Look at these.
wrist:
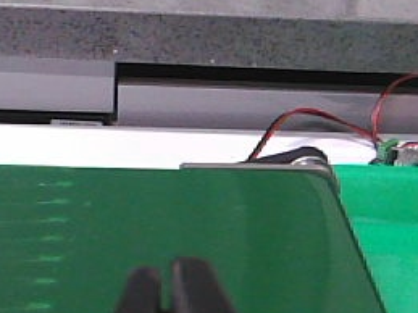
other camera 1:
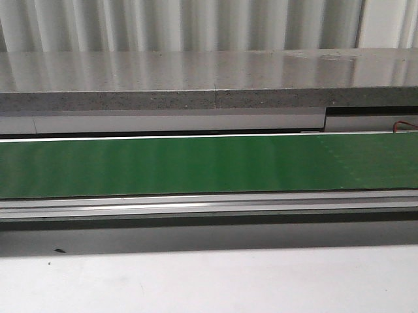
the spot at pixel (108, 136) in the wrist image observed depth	551mm
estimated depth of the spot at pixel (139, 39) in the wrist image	528mm
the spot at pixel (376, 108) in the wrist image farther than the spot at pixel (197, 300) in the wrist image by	465mm
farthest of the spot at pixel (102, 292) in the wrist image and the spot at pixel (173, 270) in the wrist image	The spot at pixel (102, 292) in the wrist image
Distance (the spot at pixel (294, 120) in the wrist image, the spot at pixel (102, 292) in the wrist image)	294mm
